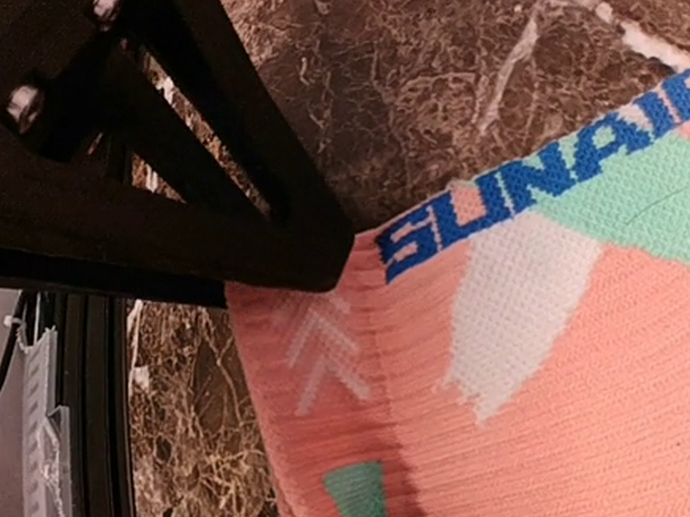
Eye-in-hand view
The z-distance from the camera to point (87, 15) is 7.2 cm.
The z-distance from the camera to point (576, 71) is 10.3 cm.
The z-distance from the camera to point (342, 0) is 17.2 cm.
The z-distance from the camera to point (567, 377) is 8.1 cm.
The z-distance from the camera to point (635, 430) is 7.0 cm.
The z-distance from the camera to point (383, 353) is 10.8 cm.
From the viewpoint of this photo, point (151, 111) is 11.7 cm away.
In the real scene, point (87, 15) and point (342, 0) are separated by 11.8 cm, point to point.
